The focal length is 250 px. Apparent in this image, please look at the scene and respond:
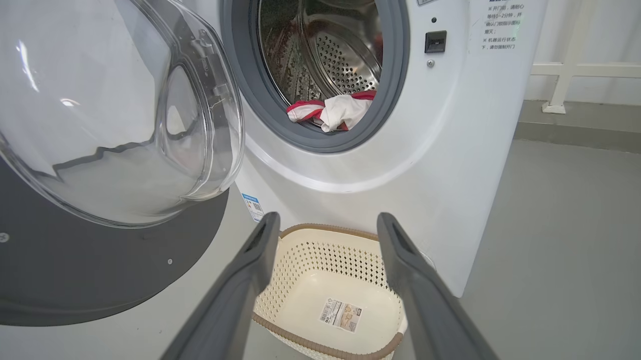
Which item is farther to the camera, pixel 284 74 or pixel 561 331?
pixel 284 74

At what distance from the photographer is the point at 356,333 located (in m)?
0.50

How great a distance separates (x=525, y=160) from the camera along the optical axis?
802mm

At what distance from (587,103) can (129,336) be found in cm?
169.5

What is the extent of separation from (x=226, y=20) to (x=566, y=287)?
2.627 feet

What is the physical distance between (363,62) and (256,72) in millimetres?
320

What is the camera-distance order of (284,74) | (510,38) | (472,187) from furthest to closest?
(284,74)
(472,187)
(510,38)

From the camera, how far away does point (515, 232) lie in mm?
596

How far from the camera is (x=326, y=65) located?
2.375 feet

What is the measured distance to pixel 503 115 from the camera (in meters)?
0.26

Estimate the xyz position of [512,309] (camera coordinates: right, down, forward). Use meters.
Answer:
(0.368, 0.212, 0.464)

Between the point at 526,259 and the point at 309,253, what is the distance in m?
0.49

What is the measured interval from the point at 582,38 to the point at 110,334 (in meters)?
1.68

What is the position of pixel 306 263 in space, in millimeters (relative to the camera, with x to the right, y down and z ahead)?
(-36, 160, 617)

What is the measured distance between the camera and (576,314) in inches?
16.85

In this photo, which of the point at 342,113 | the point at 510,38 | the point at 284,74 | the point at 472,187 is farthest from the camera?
the point at 284,74

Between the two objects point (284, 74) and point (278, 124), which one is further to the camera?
point (284, 74)

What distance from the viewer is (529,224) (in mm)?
603

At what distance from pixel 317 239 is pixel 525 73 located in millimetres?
449

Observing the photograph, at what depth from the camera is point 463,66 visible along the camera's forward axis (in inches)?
10.26

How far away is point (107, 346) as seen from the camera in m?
0.60

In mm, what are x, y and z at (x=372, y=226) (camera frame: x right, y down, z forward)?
(104, 54, 498)

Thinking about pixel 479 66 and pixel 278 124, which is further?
pixel 278 124
